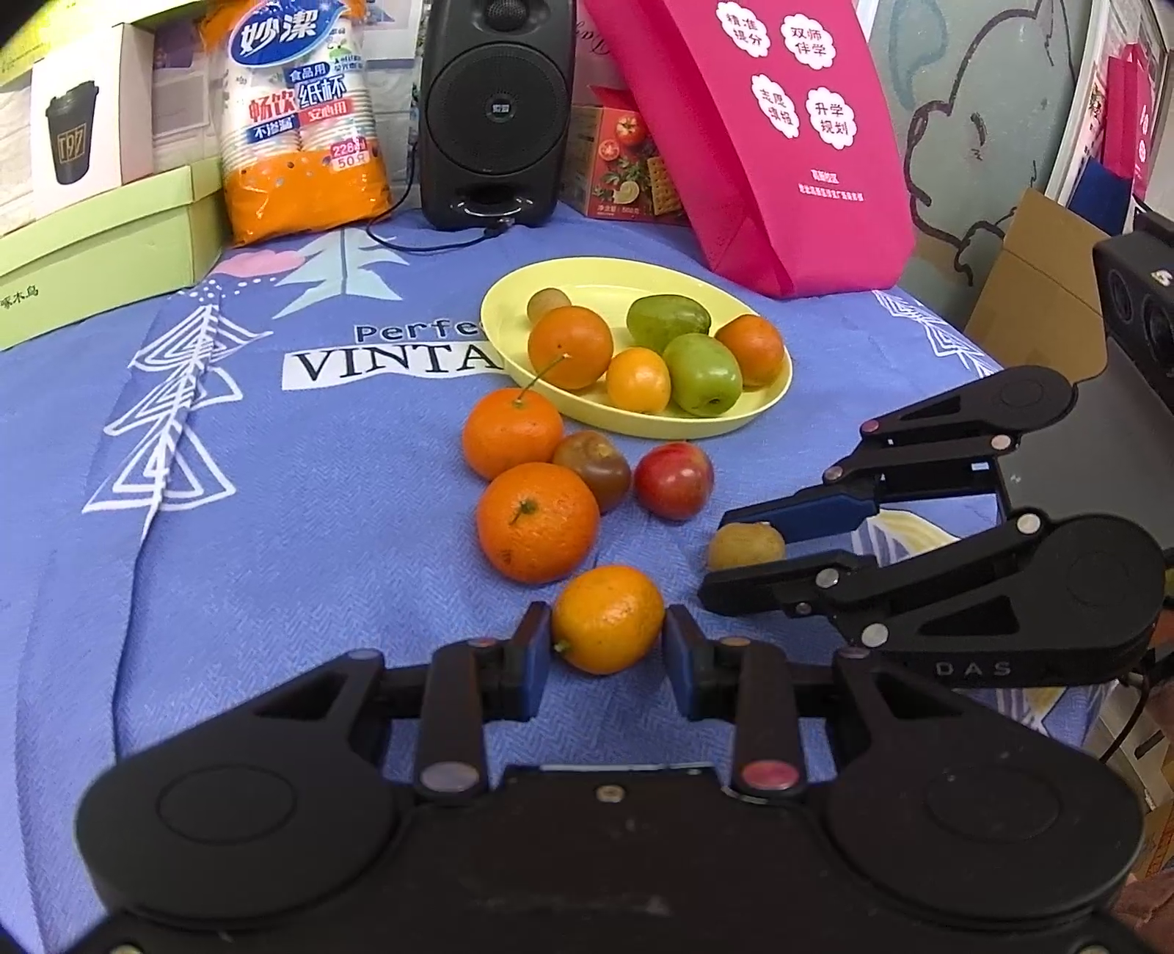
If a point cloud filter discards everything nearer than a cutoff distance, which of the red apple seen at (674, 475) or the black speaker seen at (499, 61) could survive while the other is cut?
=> The black speaker.
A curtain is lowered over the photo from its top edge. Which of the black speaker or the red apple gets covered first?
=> The black speaker.
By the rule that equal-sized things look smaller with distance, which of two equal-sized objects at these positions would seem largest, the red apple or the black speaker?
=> The red apple.
